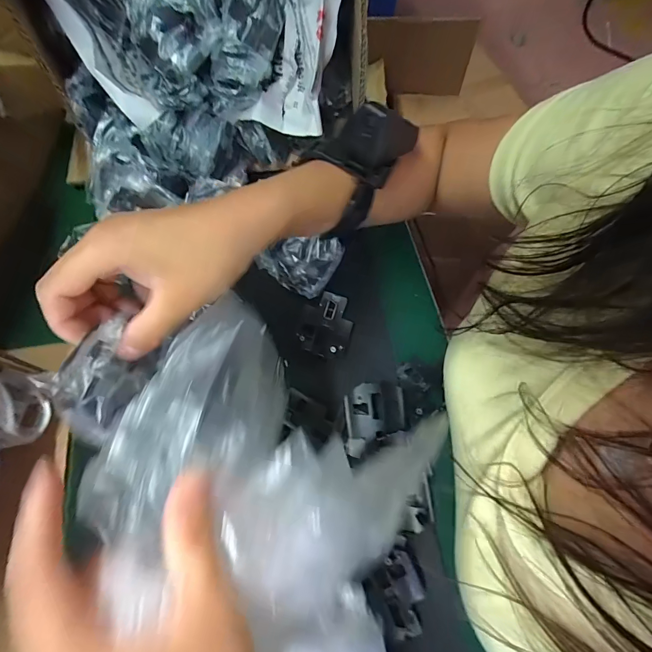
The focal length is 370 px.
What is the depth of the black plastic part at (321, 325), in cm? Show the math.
Endpoints: (336, 294), (316, 356)
True span ~ 6.5 cm
Span in the image = sqrt((336 - 316)**2 + (356 - 294)**2) = 65 px
Depth = focal length * true span / span in the image = 370 * 6.5 / 65 = 37.0 cm
